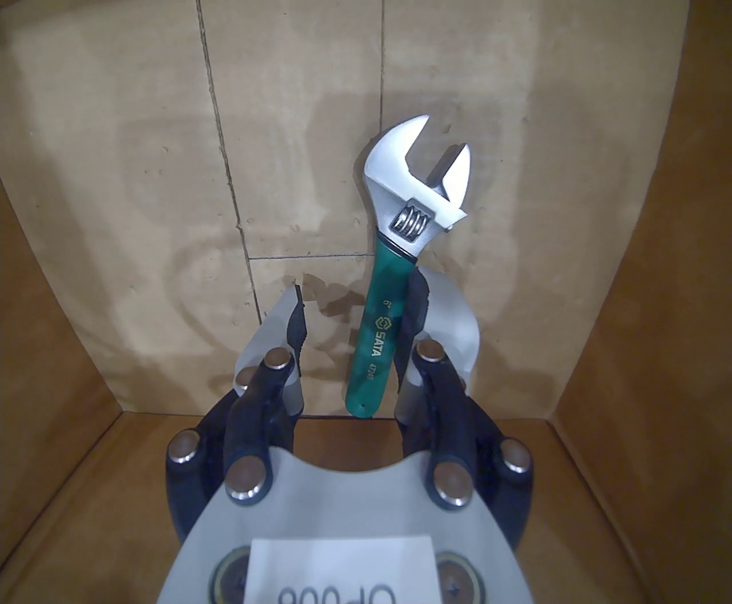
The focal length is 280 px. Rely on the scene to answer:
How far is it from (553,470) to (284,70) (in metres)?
0.23

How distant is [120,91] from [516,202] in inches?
6.52

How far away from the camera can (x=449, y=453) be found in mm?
61

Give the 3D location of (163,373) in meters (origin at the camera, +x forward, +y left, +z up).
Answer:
(0.166, 0.117, -0.050)

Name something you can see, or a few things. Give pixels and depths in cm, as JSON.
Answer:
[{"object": "wrench", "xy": [400, 246], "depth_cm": 11.5}]

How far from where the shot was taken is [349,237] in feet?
0.40

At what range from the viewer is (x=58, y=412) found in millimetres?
142

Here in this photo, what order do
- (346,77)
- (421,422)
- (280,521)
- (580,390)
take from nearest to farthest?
(280,521) → (421,422) → (346,77) → (580,390)

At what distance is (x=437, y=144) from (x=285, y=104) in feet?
0.20

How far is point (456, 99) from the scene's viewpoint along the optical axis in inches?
3.82

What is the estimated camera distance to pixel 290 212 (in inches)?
4.71

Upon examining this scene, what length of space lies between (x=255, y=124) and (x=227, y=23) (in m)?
0.03

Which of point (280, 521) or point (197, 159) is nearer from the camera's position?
point (280, 521)

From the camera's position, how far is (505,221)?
11.6 centimetres

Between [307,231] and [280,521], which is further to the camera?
[307,231]

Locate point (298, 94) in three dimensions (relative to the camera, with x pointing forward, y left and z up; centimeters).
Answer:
(10.0, 2.1, 7.4)

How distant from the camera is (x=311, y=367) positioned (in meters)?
0.16

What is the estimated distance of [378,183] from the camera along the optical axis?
0.10m
